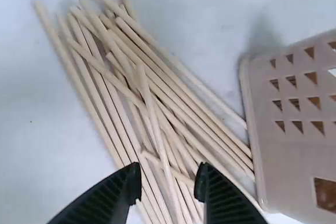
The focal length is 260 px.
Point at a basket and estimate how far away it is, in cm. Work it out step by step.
Position in the image: (292, 137)
Edge pixels: (287, 47), (287, 216)
Apparent size = 216 − 47 = 169 px
Physical size ≈ 13.0 cm
Distance = focal length × physical size ÷ apparent size = 260 × 13.0 ÷ 169 = 20.0 cm
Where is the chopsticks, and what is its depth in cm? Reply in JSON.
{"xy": [139, 107], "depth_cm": 21.1}
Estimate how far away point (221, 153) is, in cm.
22.9
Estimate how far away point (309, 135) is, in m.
0.173
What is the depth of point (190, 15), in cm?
22.4
